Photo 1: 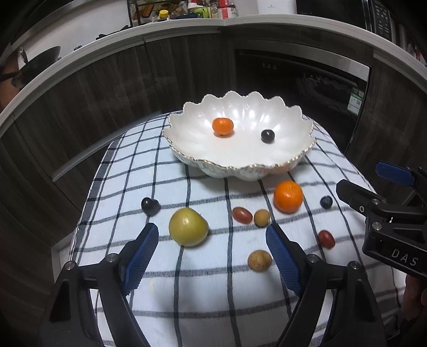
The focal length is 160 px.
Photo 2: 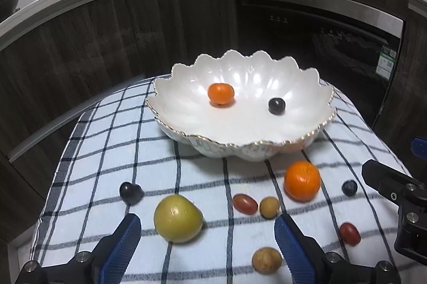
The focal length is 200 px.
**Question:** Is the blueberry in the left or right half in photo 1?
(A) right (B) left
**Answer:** A

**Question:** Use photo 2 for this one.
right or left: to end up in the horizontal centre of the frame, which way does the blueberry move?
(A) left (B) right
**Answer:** A

